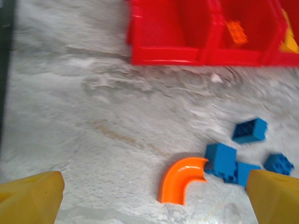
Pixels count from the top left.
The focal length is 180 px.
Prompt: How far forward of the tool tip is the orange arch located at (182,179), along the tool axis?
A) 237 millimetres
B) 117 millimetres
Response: B)

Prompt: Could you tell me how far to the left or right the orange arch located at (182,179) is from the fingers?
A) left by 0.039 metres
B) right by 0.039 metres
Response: B)

